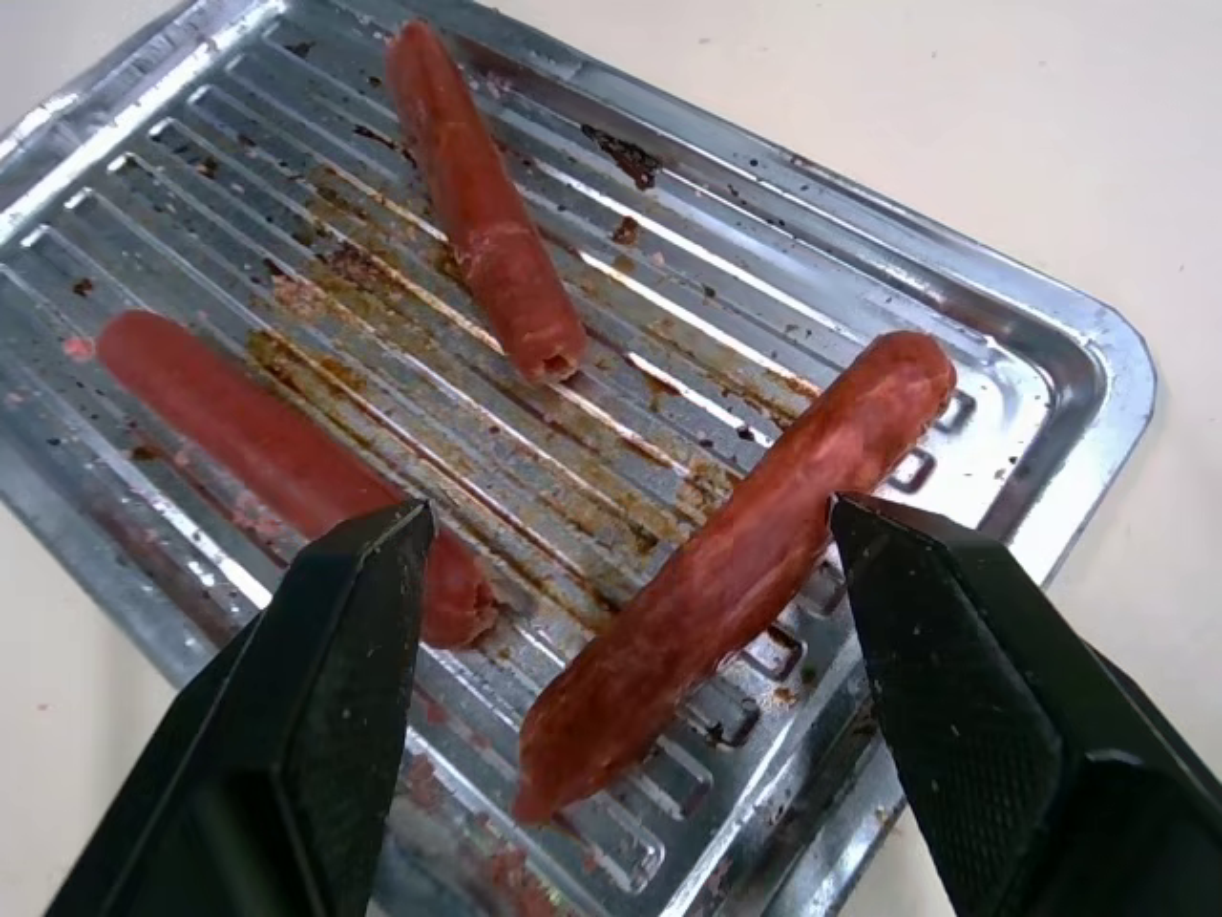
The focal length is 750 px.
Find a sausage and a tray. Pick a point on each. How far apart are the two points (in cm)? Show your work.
Sausage: pixel (722, 587), depth ≈ 11.9 cm
Tray: pixel (218, 180), depth ≈ 18.5 cm
Gap in the image plane ≈ 14.6 cm
Depth gap = 18.5 - 11.9 = 6.6 cm
Total distance = √(gap in the image plane² + depth gap²) = √(14.6² + 6.6²) = 16.0 cm
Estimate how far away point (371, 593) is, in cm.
7.5
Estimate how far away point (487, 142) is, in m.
0.160
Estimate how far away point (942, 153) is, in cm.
15.4
